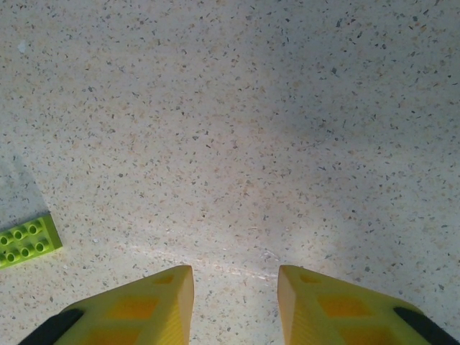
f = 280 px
### How much left-right adjustment before the fingers are lined up with the lime green lego brick at pixel (x=34, y=238)?
Left 17.2 centimetres

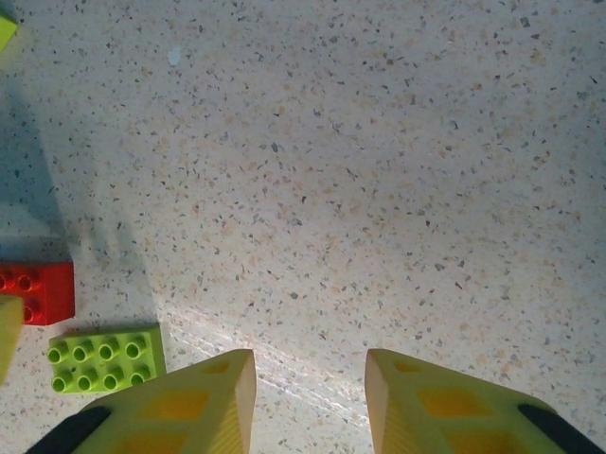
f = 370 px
### How much left-right adjustment before the fingers are lined up with the lime green lego brick at pixel (x=118, y=359)?
Left 10.1 centimetres

